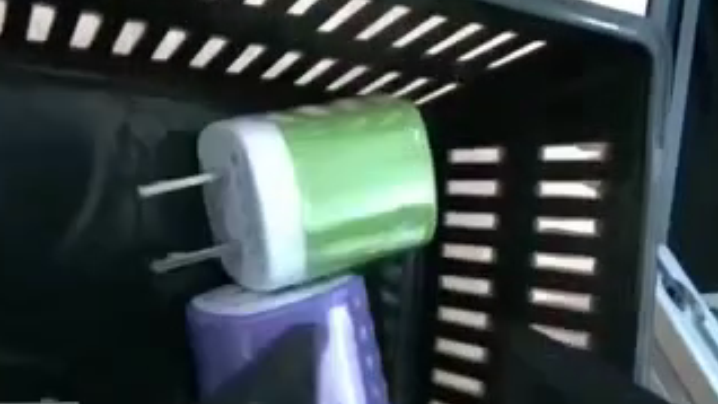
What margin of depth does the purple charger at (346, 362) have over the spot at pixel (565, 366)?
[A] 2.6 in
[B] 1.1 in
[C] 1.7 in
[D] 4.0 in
C
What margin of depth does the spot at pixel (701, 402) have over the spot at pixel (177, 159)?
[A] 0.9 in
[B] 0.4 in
A
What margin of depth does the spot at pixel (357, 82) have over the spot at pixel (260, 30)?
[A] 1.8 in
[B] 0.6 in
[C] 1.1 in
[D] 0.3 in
C
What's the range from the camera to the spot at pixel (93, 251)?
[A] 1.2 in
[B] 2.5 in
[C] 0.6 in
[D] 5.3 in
D
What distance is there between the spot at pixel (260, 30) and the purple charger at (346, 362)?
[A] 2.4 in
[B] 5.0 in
A
